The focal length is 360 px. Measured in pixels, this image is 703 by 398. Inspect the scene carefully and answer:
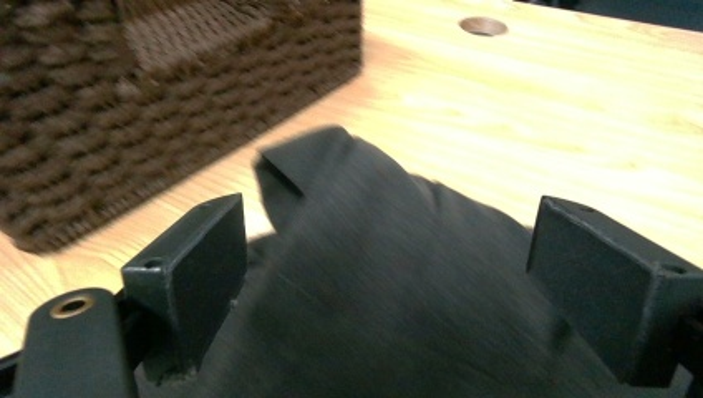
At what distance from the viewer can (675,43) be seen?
0.345m

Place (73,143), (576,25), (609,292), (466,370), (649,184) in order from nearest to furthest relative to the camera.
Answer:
1. (609,292)
2. (466,370)
3. (73,143)
4. (649,184)
5. (576,25)

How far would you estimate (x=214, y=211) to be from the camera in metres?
0.085

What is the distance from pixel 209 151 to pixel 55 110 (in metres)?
0.082

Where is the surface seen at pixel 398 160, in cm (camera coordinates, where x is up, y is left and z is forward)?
(2.6, -3.2, 23.7)

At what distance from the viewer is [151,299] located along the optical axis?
0.064 metres

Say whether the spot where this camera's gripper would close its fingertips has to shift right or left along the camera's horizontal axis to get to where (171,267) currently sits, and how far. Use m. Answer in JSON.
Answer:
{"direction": "left", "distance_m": 0.041}

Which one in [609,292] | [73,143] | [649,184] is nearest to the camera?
[609,292]

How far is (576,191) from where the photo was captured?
0.217m

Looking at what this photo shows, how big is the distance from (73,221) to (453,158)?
22.3 centimetres

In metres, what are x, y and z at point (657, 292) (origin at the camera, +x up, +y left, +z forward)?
(-0.016, -0.052, 0.061)

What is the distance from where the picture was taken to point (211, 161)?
234 millimetres

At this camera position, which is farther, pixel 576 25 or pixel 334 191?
pixel 576 25

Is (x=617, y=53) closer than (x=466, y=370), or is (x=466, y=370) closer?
(x=466, y=370)

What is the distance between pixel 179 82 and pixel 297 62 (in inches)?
3.29

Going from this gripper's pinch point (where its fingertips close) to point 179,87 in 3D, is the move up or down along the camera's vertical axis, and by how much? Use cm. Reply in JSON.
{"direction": "up", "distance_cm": 7.0}

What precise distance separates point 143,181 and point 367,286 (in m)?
0.154

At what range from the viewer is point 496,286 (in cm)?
13.2

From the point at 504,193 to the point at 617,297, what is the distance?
0.156 meters

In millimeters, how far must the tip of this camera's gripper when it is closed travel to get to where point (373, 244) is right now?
20

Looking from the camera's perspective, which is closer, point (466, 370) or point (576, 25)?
point (466, 370)

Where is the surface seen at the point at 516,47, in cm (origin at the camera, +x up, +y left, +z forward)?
(14.6, -15.9, 34.1)

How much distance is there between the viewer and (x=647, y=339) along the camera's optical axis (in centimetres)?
6.3

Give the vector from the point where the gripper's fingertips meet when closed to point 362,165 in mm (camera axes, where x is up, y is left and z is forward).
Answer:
(22, 4, 31)

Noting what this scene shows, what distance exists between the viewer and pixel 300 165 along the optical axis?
5.69 inches

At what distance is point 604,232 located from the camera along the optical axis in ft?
0.241

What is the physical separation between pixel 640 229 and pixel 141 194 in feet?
0.931
